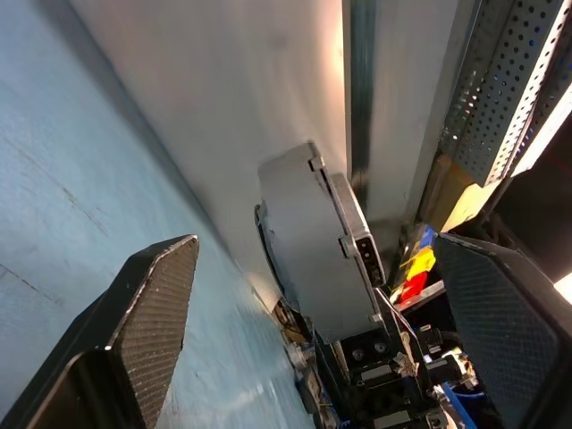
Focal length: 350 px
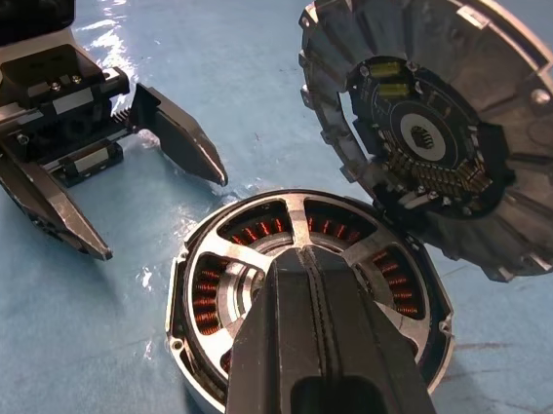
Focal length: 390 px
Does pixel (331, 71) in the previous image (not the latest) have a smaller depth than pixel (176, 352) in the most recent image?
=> no
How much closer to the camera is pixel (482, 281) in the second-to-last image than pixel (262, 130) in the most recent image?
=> 18 cm
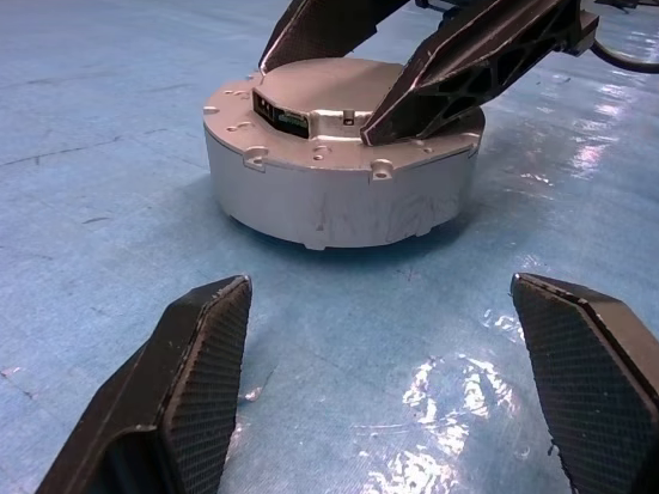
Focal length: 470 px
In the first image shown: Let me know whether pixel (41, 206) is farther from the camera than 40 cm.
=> no
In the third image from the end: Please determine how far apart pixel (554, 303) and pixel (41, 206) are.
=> roughly 22 cm
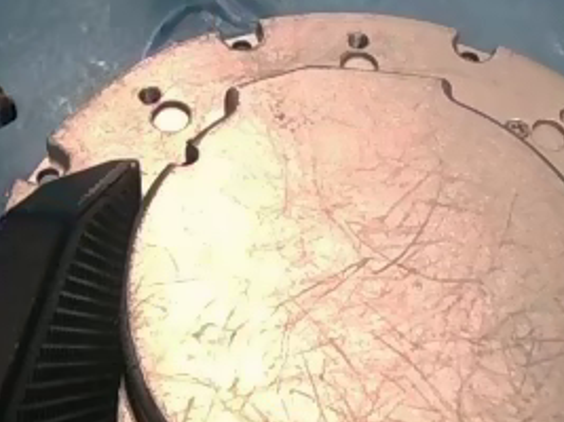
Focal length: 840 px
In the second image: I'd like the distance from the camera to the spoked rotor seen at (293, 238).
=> roughly 14 cm
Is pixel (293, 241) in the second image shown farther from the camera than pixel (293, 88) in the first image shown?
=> no
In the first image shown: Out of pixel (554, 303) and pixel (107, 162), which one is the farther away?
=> pixel (107, 162)
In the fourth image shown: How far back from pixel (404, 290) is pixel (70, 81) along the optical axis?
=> roughly 7 cm
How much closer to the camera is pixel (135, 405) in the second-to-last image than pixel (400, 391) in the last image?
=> 3 cm
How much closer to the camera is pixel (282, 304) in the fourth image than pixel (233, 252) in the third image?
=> 5 cm
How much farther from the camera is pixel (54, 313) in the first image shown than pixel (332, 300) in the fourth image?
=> 6 cm
